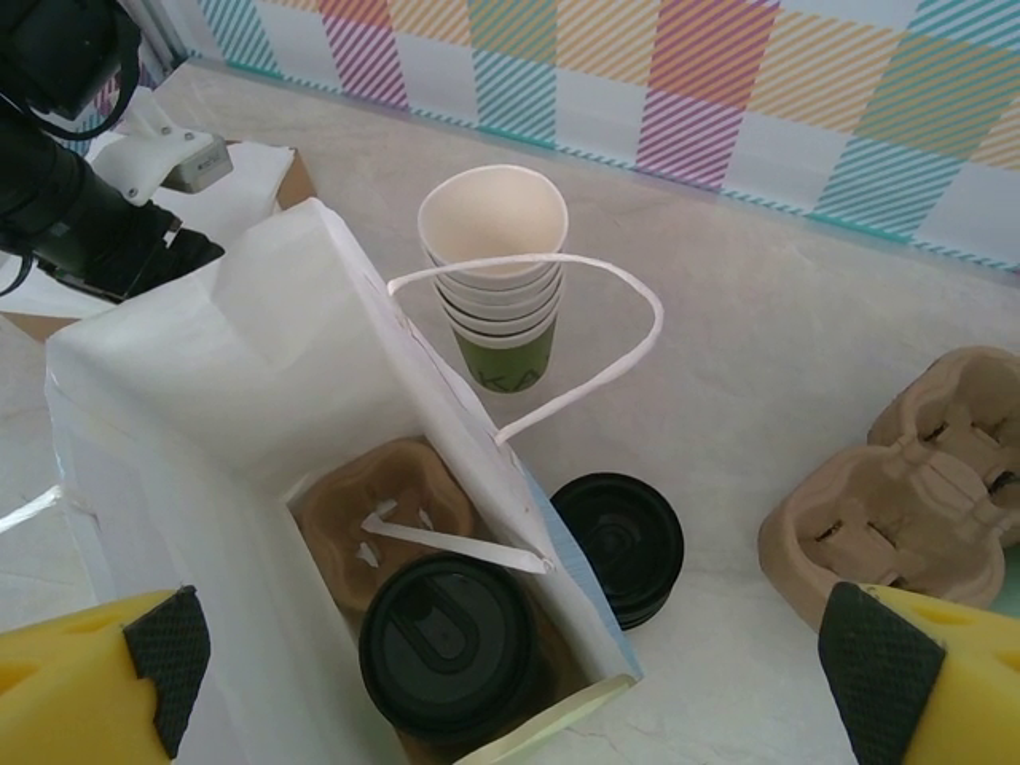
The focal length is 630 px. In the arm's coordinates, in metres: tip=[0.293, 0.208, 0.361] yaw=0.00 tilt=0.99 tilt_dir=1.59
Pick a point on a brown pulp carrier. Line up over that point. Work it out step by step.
Brown pulp carrier: pixel (375, 502)
Going straight down, the gripper lands at: (526, 713)
Offset right in the image ~ -0.109 m
Offset up in the image ~ 0.143 m
Image right, in the arm's axes = (cos(yaw), sin(yaw)) = (cos(0.00), sin(0.00)) = (1.000, 0.000)
Image up, in the arm's axes = (-sin(yaw), cos(yaw)) = (0.000, 1.000)
Move = offset right * image right + offset up * image up = -0.109 * (1.000, 0.000) + 0.143 * (0.000, 1.000) = (-0.109, 0.143) m
Goal = tip + move = (0.293, 0.208) + (-0.109, 0.143) = (0.184, 0.351) m
Distance to move = sqrt((-0.109)**2 + 0.143**2) = 0.180 m
Lined up before moving (within 0.02 m)? 0.180 >= 0.02, so no
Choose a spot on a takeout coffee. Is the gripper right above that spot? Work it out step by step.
Takeout coffee: pixel (448, 646)
Going straight down, the gripper lands at: (526, 713)
Offset right in the image ~ -0.037 m
Offset up in the image ~ 0.028 m
Image right, in the arm's axes = (cos(yaw), sin(yaw)) = (cos(0.00), sin(0.00)) = (1.000, 0.000)
Image up, in the arm's axes = (-sin(yaw), cos(yaw)) = (0.000, 1.000)
Move = offset right * image right + offset up * image up = -0.037 * (1.000, 0.000) + 0.028 * (0.000, 1.000) = (-0.037, 0.028) m
Goal = tip + move = (0.293, 0.208) + (-0.037, 0.028) = (0.256, 0.236) m
Distance to move = sqrt((-0.037)**2 + 0.028**2) = 0.046 m
Lined up (within 0.02 m)? 0.046 >= 0.02, so no
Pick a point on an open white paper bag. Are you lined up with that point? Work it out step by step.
Open white paper bag: pixel (209, 384)
Going straight down, the gripper lands at: (526, 713)
Offset right in the image ~ -0.144 m
Offset up in the image ~ 0.131 m
Image right, in the arm's axes = (cos(yaw), sin(yaw)) = (cos(0.00), sin(0.00)) = (1.000, 0.000)
Image up, in the arm's axes = (-sin(yaw), cos(yaw)) = (0.000, 1.000)
Move = offset right * image right + offset up * image up = -0.144 * (1.000, 0.000) + 0.131 * (0.000, 1.000) = (-0.144, 0.131) m
Goal = tip + move = (0.293, 0.208) + (-0.144, 0.131) = (0.149, 0.339) m
Distance to move = sqrt((-0.144)**2 + 0.131**2) = 0.195 m
Lined up (within 0.02 m)? 0.195 >= 0.02, so no
